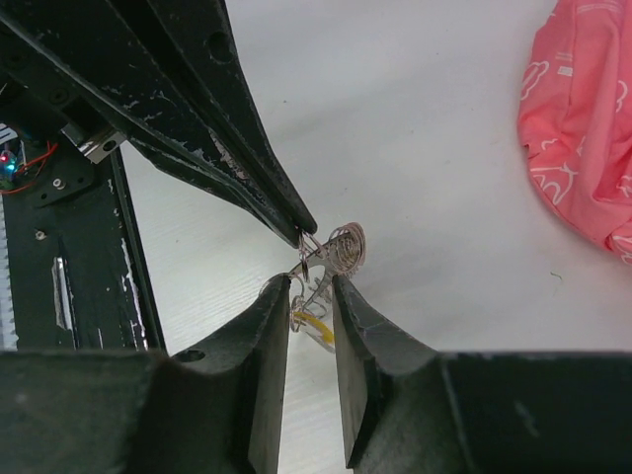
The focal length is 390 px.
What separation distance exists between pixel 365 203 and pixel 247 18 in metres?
0.264

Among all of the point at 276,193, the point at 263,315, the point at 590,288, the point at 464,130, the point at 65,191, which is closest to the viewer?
the point at 263,315

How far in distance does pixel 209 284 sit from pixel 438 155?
0.227m

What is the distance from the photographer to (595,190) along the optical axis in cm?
25.2

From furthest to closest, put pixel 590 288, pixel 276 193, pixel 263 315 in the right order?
pixel 590 288, pixel 276 193, pixel 263 315

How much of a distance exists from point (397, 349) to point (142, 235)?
0.330 metres

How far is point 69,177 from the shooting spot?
0.379 m

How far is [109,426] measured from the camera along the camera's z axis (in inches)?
1.22

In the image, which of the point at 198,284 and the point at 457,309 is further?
the point at 198,284

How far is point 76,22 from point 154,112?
2.8 cm

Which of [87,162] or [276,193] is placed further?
[87,162]

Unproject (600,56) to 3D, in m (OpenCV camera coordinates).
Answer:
(0.199, -0.127, 0.267)

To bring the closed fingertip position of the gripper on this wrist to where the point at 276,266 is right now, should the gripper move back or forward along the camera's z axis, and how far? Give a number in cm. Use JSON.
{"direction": "forward", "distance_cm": 17.6}

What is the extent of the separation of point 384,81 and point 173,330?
29.8 centimetres

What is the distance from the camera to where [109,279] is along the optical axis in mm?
344

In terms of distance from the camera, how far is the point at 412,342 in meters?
0.084

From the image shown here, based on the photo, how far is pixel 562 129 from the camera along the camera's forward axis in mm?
302

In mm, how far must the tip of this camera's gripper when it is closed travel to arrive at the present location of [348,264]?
36

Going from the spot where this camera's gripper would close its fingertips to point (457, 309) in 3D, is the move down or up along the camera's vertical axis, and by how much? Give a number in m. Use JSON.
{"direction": "down", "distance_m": 0.037}

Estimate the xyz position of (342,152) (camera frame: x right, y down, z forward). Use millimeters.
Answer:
(24, -78, 351)

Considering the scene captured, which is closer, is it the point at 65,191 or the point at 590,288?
the point at 590,288

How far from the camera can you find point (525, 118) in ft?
1.046

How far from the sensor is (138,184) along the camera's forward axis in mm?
376

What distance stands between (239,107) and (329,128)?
24.8cm

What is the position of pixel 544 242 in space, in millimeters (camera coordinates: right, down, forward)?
(178, 3, 297)

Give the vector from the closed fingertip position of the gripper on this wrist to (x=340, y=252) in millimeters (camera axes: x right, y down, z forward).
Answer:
(13, -10, 28)

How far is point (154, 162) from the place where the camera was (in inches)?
6.53
